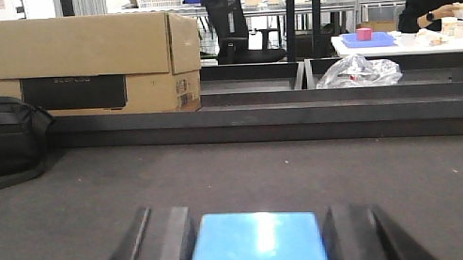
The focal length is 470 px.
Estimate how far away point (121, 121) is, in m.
1.00
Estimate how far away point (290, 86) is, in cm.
165.7
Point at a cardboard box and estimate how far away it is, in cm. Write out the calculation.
Pixel: (117, 63)
Edge pixels: (80, 16), (85, 113)
Size in the image = √((85 − 80)² + (113 − 16)²) = 97 px
Physical size ≈ 21.0 cm
Depth = focal length × physical size / size in the image = 470 × 21.0 / 97 = 101.8 cm
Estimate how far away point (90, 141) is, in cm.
103.0
